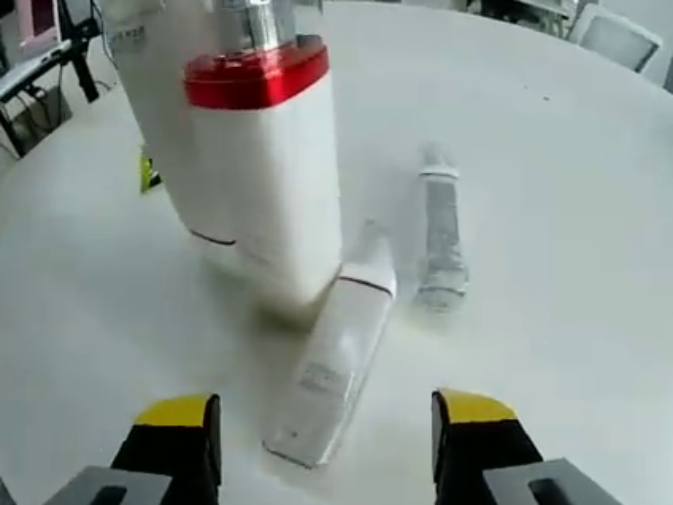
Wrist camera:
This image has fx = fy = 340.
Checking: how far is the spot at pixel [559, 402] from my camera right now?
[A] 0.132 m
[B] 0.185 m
[A] 0.132 m
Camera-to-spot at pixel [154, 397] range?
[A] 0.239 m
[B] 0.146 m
[B] 0.146 m
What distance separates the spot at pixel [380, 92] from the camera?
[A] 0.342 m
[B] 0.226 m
[A] 0.342 m
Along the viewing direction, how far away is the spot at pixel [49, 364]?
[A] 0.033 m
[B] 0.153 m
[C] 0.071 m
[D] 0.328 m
[B] 0.153 m
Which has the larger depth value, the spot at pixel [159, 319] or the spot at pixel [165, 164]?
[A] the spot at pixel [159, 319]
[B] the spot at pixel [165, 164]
[A] the spot at pixel [159, 319]
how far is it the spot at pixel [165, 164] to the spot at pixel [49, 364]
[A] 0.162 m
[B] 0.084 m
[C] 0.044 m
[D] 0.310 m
[A] 0.162 m
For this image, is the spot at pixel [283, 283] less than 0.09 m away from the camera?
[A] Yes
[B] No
[B] No
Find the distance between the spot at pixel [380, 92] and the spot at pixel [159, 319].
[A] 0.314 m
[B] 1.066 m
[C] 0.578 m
[A] 0.314 m
